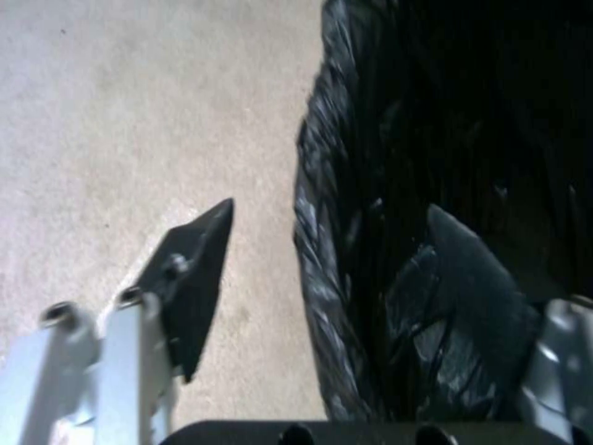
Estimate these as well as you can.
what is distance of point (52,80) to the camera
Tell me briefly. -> About 53.6 cm.
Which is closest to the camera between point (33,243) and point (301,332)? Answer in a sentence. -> Point (301,332) is closest.
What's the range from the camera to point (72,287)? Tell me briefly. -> 39.1 cm.
